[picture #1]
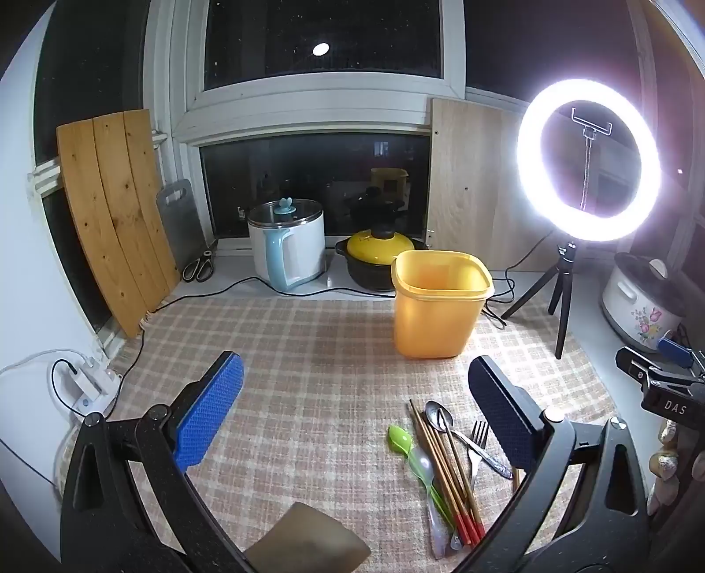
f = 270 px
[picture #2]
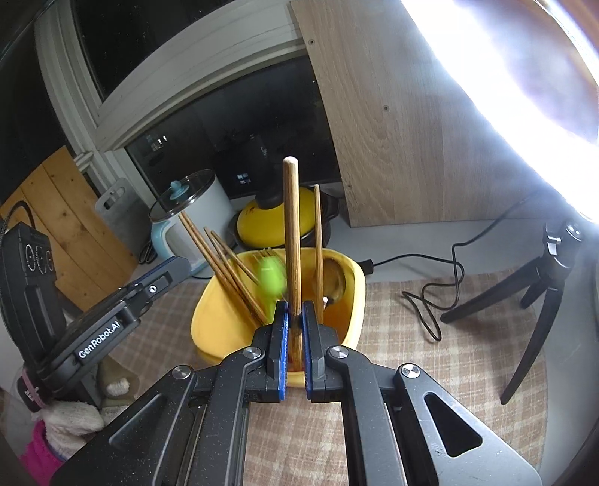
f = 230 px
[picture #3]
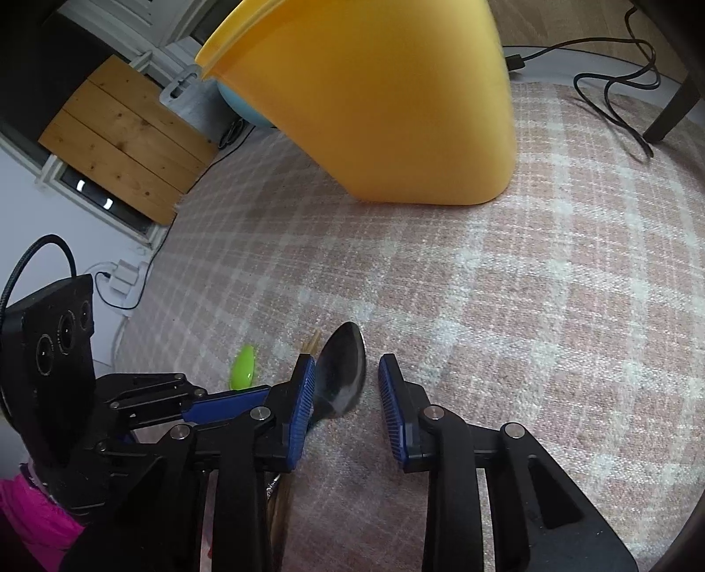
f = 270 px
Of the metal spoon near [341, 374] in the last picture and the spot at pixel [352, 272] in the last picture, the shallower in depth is the metal spoon near [341, 374] in the last picture.
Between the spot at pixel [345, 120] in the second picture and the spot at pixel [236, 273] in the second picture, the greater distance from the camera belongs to the spot at pixel [345, 120] in the second picture.
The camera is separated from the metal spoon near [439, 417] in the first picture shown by 319 millimeters.
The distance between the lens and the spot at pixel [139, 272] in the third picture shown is 446 millimeters.
